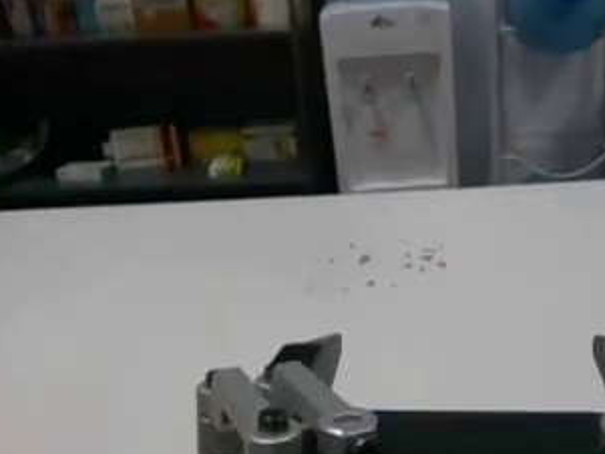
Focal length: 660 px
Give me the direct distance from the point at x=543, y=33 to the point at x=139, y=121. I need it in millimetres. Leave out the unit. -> 1222
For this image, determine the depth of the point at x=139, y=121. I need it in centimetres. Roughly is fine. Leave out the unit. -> 207
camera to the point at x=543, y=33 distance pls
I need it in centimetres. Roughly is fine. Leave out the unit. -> 137
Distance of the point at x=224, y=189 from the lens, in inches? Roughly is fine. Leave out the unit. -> 71
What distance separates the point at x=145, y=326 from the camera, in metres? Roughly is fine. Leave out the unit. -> 0.54
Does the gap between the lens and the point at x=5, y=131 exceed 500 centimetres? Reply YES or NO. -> NO.
